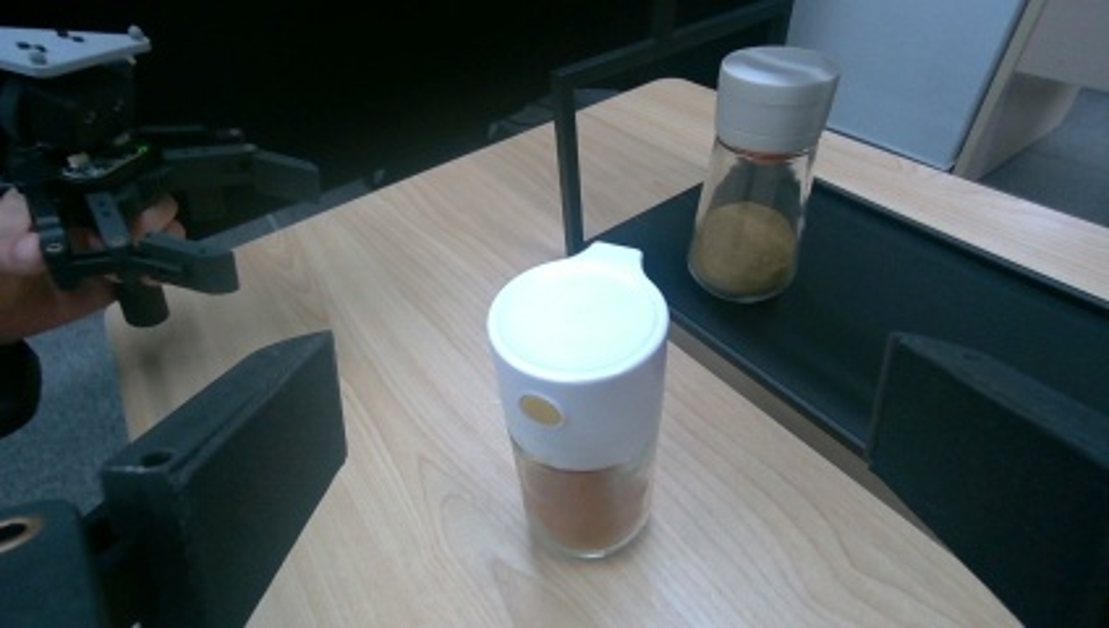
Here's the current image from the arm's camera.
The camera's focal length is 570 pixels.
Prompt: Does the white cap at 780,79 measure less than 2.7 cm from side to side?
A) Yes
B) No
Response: B

